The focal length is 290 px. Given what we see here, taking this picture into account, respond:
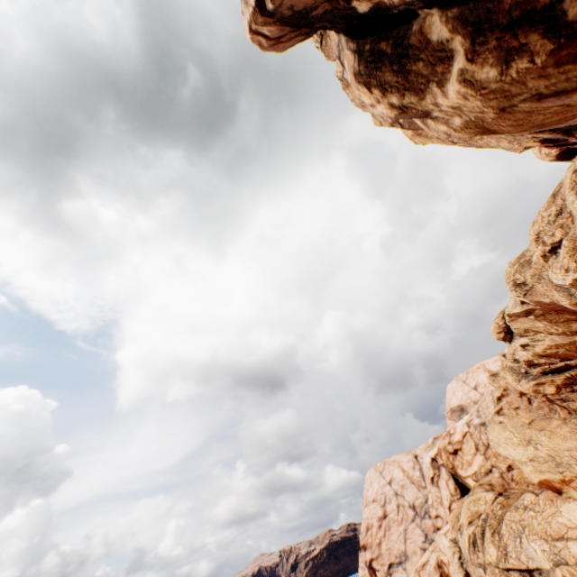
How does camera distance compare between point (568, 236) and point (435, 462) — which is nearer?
point (568, 236)

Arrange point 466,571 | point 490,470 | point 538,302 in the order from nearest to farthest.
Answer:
point 538,302, point 466,571, point 490,470

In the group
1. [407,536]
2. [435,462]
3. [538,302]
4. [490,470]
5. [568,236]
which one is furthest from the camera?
[407,536]

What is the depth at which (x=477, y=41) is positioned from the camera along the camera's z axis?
478 centimetres

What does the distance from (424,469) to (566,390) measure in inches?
2110

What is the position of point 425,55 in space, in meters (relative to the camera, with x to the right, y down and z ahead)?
(2.70, -4.57, 5.66)

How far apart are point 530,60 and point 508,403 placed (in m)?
51.4

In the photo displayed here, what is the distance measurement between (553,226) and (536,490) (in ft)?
136

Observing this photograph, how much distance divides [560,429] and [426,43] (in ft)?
159

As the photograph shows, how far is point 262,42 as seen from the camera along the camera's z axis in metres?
7.30

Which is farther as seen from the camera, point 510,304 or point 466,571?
point 466,571

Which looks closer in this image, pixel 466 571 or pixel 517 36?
pixel 517 36

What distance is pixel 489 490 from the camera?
155 ft

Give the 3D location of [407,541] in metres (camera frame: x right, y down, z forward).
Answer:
(30.95, 65.52, 74.75)

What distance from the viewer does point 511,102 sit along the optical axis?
480 cm

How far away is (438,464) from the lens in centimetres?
6856

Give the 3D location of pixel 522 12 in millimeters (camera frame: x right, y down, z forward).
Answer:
(3462, -4089, 4270)

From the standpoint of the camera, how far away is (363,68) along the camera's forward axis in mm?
6777

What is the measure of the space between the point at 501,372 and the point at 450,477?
37.2 meters

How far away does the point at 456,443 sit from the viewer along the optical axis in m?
62.1

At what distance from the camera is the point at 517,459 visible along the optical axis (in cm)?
4194

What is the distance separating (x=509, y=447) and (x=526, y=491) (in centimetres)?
566

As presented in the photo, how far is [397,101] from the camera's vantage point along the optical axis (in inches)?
253
